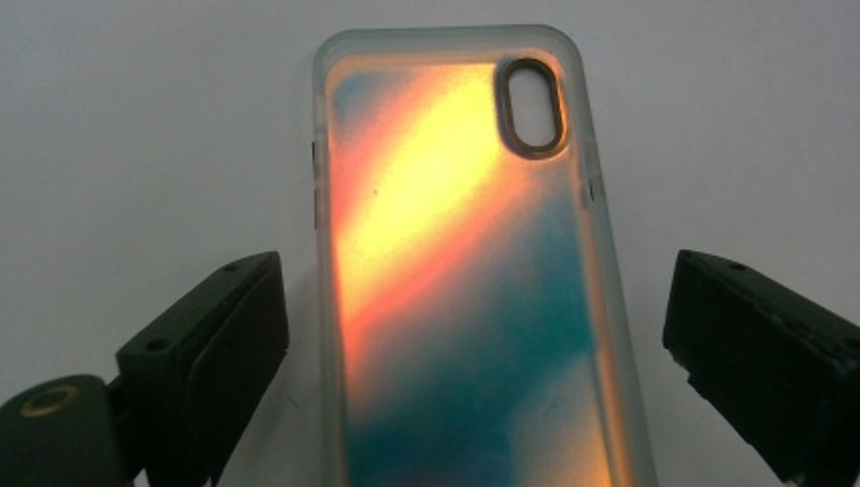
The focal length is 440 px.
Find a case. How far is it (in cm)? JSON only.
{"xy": [481, 392], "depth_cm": 11.0}
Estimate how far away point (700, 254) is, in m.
0.085
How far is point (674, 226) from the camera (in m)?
0.125
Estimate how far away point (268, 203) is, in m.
0.117
